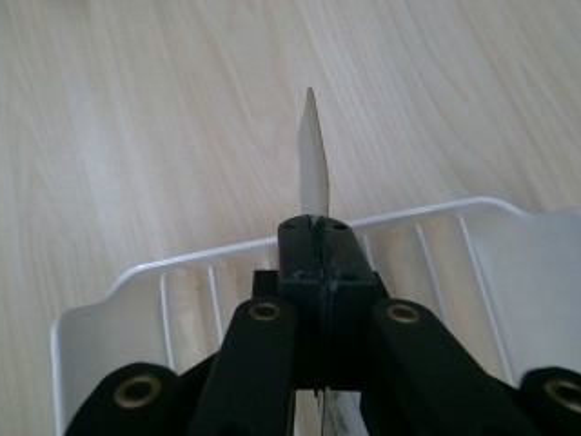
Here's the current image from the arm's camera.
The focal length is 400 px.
Query: From where this photo was taken, how far away is the surface at x=28, y=257 (cm)?
Result: 25.8cm
Query: The surface at x=480, y=291 — depth (cm)?
Result: 25.4cm
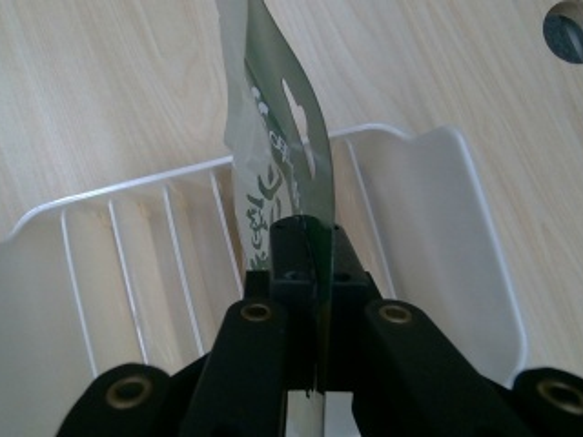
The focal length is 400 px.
Query: From where this photo was taken, how far away is the tray at x=44, y=274 (cm)?
Result: 22.3cm
Query: The surface at x=516, y=148 — depth (cm)?
Result: 28.8cm
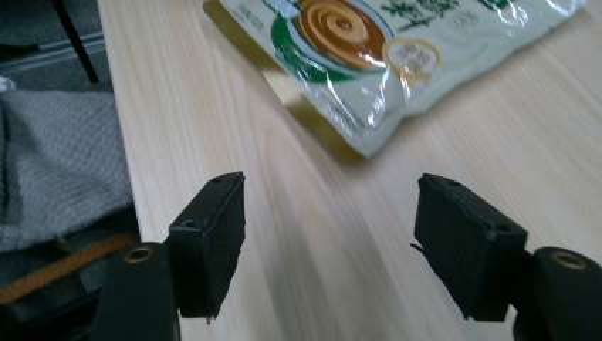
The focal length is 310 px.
Query: From where this photo was taken, how far away is the packet at x=376, y=49 (cm)?
Result: 15.4cm
Query: The surface at x=460, y=57 — depth (cm)?
Result: 16.7cm
